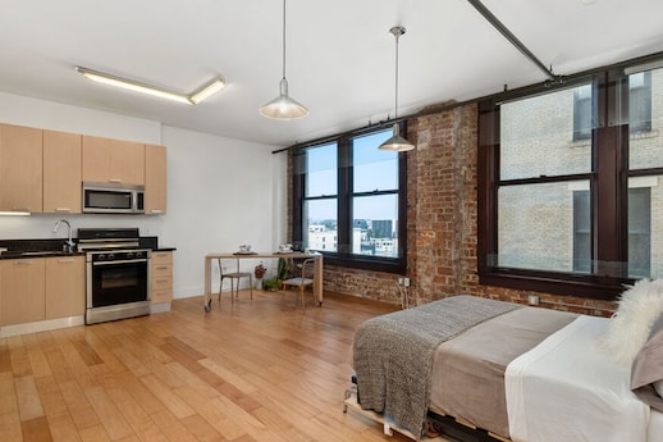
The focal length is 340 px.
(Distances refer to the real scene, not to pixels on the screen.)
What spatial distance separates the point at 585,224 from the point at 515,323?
6.51 ft

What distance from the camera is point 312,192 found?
706 centimetres

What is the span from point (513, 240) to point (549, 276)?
549 mm

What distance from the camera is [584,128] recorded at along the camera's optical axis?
12.0 feet

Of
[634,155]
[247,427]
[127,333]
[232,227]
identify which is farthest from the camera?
[232,227]

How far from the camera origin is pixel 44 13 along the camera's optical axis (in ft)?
8.72

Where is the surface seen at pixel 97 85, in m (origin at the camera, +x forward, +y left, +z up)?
(4.08, 2.81, 1.64)

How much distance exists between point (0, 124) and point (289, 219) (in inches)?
187

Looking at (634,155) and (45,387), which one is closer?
(45,387)

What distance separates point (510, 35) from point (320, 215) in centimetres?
469

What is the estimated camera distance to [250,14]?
268 cm

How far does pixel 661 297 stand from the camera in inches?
71.9

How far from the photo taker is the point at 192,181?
20.3 ft

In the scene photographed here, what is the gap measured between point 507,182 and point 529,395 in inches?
123

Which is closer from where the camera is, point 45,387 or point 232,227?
point 45,387

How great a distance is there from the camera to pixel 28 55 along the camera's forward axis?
334cm

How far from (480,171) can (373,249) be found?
2.20m

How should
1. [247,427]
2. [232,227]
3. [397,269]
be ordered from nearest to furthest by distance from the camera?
[247,427], [397,269], [232,227]

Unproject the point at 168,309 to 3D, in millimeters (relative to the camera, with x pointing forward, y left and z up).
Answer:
(5230, 2496, -1343)

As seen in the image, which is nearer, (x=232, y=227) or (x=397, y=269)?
(x=397, y=269)

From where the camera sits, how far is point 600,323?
2.46 m

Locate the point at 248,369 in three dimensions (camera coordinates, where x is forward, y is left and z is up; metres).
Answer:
(3.17, 0.76, -1.37)

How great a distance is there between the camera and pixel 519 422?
1683mm
